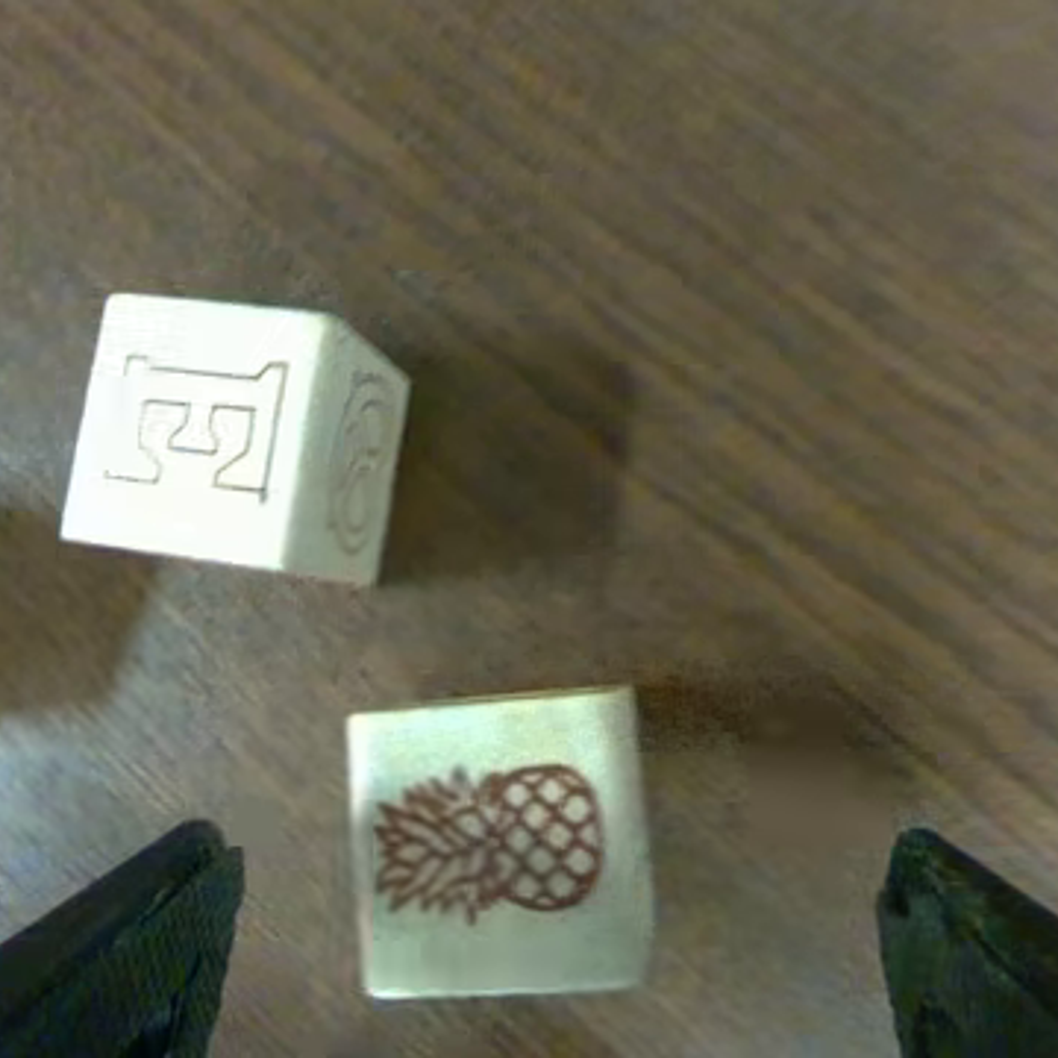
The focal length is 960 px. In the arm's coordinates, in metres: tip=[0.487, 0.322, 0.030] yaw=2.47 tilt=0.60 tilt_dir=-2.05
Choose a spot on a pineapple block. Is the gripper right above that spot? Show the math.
Pineapple block: pixel (498, 841)
Spot straight below the gripper: (555, 870)
Error right in the picture: about -0.006 m
Error up in the picture: about 0.003 m
Picture right, in the arm's axes = (cos(yaw), sin(yaw)) = (cos(2.47), sin(2.47)) = (-0.783, 0.622)
Picture up, in the arm's axes = (-sin(yaw), cos(yaw)) = (-0.622, -0.783)
Move = error right * picture right + error up * picture up = -0.006 * (-0.783, 0.622) + 0.003 * (-0.622, -0.783) = (0.003, -0.006) m
Goal = tip + move = (0.487, 0.322) + (0.003, -0.006) = (0.490, 0.316) m
Distance to move = sqrt(0.003^2 + (-0.006)^2) = 0.007 m
Lined up (within 0.02 m)? 0.007 < 0.02, so yes
